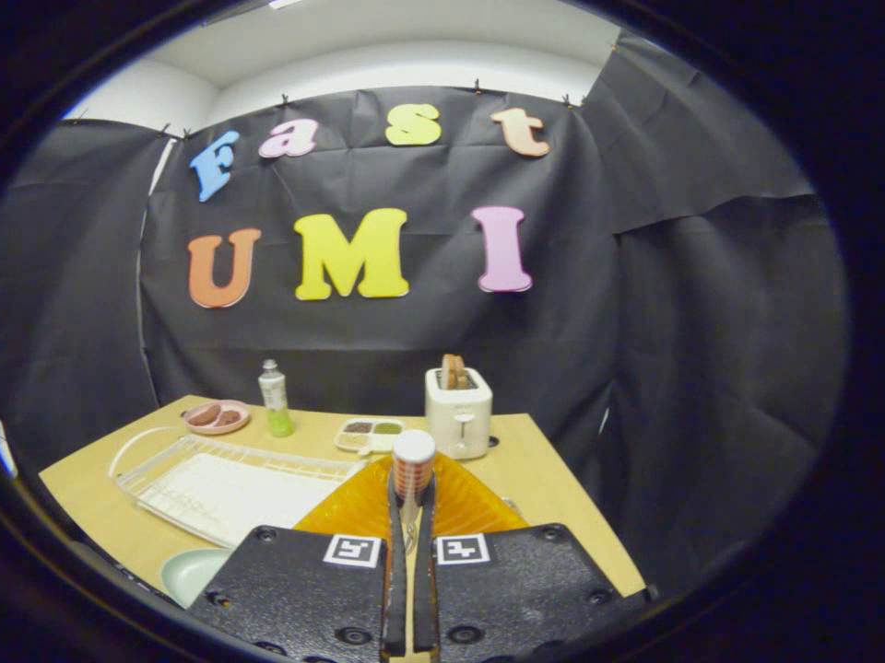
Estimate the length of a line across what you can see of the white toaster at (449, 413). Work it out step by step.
Real size ≈ 12.8 cm
Edge pixels: (425, 414), (490, 412)
Apparent size = √((490 − 425)² + (414 − 412)²) = 65 px
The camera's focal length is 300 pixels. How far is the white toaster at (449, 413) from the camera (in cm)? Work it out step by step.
Depth = focal length × real size ÷ apparent size = 300 × 12.8 ÷ 65 = 59.1 cm
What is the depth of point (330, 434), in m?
0.68
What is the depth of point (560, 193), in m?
0.70
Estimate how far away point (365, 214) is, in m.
0.76
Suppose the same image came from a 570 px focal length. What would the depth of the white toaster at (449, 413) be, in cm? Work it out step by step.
Depth = focal length × real size ÷ apparent size = 570 × 12.8 ÷ 65 = 112.2 cm
